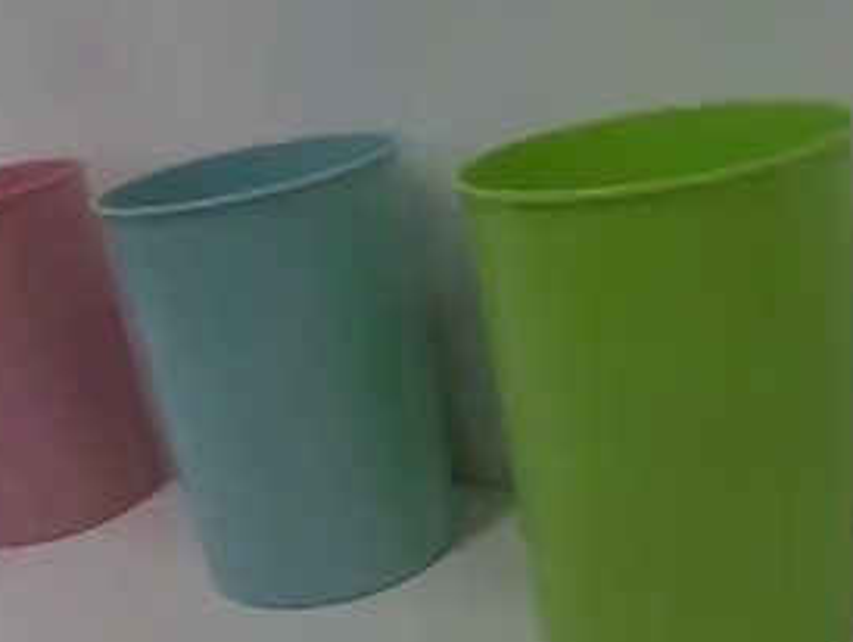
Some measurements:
[INFO] the lime green bin at (677, 397) vs the light blue bin at (284, 369) nearer: lime green bin
[INFO] the light blue bin at (284, 369) long side (millimetres): 269
